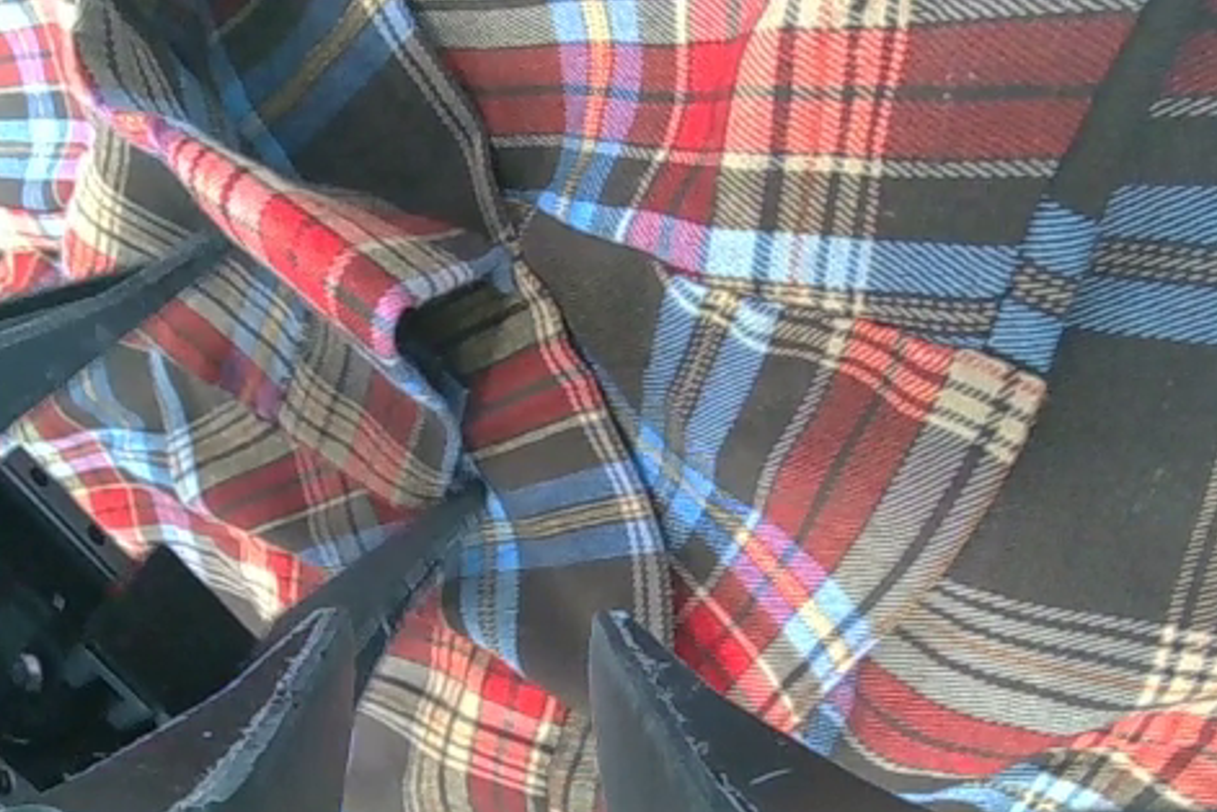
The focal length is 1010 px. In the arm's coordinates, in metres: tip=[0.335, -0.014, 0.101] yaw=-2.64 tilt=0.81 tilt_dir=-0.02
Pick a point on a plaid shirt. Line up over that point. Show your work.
Plaid shirt: at (820, 244)
Going straight down, the gripper lands at: (704, 450)
Gap right in the picture ~ 0.020 m
Gap up in the picture ~ 0.045 m
Picture right, in the arm's axes = (cos(yaw), sin(yaw)) = (cos(-2.64), sin(-2.64)) = (-0.877, -0.481)
Picture up, in the arm's axes = (-sin(yaw), cos(yaw)) = (0.481, -0.877)
Move = gap right * picture right + gap up * picture up = 0.020 * (-0.877, -0.481) + 0.045 * (0.481, -0.877) = (0.004, -0.049) m
Target = tip + move = (0.335, -0.014) + (0.004, -0.049) = (0.339, -0.063) m
Length of the move = sqrt(0.004**2 + (-0.049)**2) = 0.049 m
Lined up to begin with (within 0.02 m)? 0.049 >= 0.02, so no
